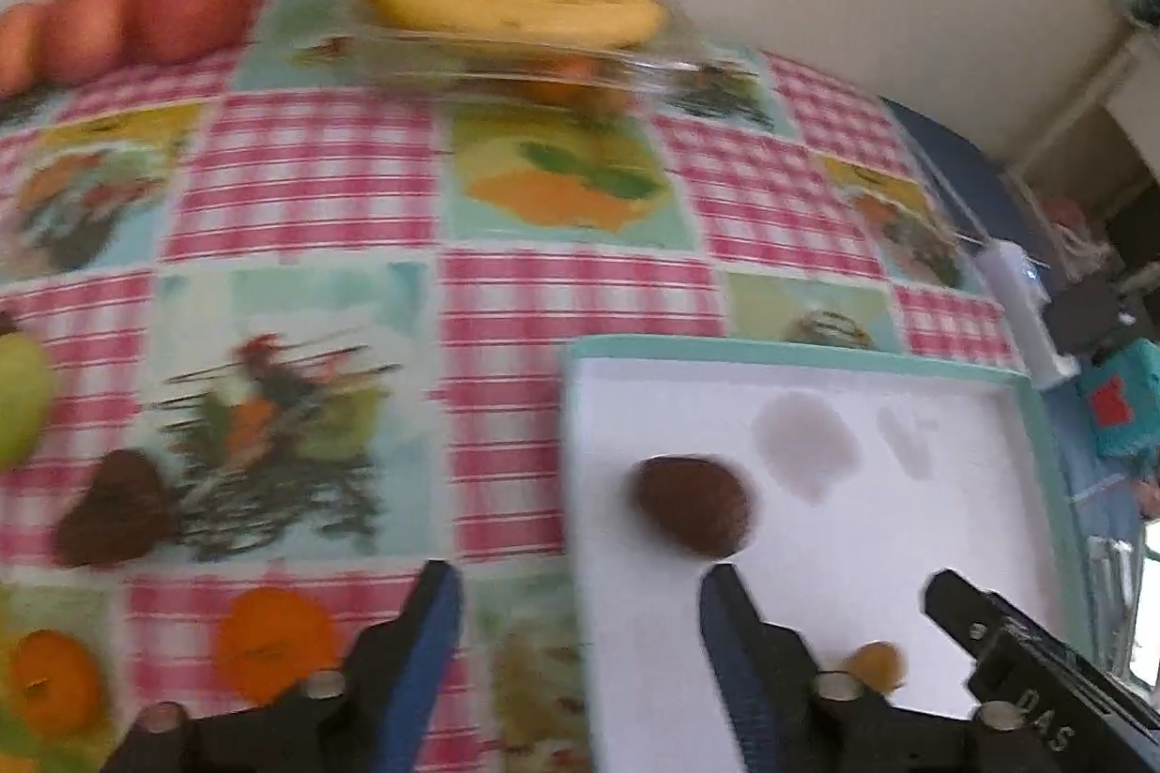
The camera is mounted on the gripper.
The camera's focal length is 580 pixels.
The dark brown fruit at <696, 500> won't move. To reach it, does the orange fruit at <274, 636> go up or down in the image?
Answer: up
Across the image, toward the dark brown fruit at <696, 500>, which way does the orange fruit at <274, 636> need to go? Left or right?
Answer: right
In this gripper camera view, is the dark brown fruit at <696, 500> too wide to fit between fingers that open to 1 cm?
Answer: yes
